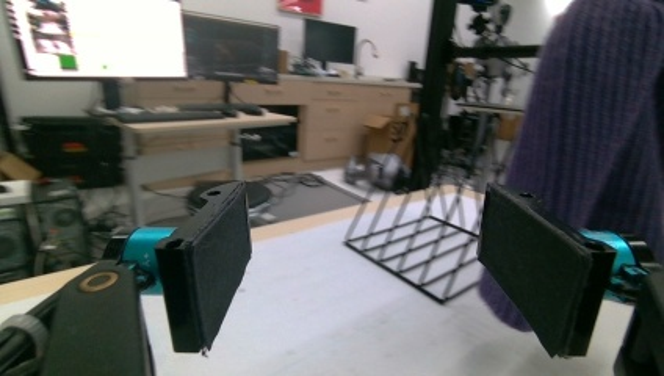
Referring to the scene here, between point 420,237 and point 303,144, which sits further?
point 303,144

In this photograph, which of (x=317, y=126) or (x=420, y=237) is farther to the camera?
(x=317, y=126)

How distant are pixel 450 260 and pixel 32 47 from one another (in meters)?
1.62

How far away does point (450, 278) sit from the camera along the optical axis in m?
0.40

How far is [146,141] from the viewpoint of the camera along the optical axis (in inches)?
86.57

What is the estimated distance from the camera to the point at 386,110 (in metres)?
3.63

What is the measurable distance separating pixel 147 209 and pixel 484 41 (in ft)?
6.81

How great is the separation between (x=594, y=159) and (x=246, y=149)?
2.80 m

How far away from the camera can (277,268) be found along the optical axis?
0.40 metres

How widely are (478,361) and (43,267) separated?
1574 mm

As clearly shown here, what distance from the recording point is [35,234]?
1.27 m

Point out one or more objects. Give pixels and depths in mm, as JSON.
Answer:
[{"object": "white wall", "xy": [392, 24], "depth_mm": 3981}]

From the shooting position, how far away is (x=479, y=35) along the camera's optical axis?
1.30 m

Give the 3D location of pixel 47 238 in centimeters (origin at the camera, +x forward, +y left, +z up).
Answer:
(129.8, 109.7, -19.8)

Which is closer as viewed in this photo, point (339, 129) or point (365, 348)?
point (365, 348)

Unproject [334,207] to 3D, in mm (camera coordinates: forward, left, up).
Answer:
(2397, -13, -140)

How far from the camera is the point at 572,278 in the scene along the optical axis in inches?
2.68

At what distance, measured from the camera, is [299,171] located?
319.1cm
